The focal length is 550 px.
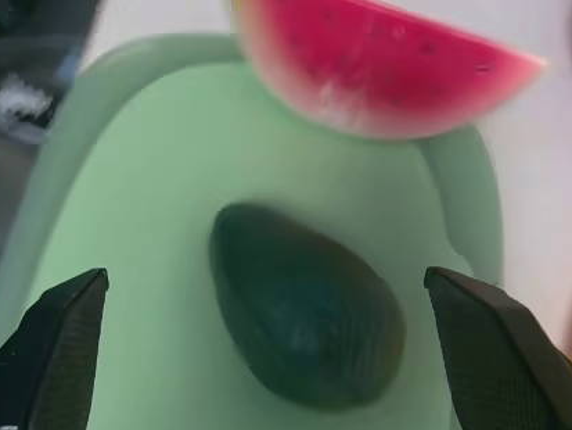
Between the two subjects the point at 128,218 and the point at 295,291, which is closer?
the point at 295,291

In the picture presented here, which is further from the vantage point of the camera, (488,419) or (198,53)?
(198,53)

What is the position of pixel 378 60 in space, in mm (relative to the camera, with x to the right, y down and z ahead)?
(38, -64, 239)

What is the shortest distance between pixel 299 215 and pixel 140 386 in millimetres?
100

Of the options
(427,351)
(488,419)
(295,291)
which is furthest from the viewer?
(427,351)

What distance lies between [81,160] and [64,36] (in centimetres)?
100.1

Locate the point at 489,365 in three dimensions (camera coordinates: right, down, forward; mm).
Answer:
(36, 27, 100)

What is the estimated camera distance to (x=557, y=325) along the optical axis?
0.799ft

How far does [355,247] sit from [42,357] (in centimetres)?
17.5

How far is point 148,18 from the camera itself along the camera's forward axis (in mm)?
284

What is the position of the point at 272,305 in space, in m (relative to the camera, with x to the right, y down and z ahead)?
(-0.005, 0.032, 0.190)

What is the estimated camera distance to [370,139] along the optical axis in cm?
26.7

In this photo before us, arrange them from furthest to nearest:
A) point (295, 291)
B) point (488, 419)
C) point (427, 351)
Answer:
point (427, 351)
point (295, 291)
point (488, 419)

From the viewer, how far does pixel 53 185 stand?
9.30 inches

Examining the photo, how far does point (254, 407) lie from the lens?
0.696ft

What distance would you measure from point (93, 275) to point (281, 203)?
0.463 ft

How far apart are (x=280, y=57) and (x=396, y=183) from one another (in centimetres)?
7.7

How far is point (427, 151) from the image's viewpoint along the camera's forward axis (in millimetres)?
268

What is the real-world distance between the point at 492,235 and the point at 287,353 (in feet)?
0.394

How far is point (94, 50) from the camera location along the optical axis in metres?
0.267

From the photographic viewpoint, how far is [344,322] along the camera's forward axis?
0.611 feet

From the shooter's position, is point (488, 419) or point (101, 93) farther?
point (101, 93)

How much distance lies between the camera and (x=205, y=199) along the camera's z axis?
0.243m
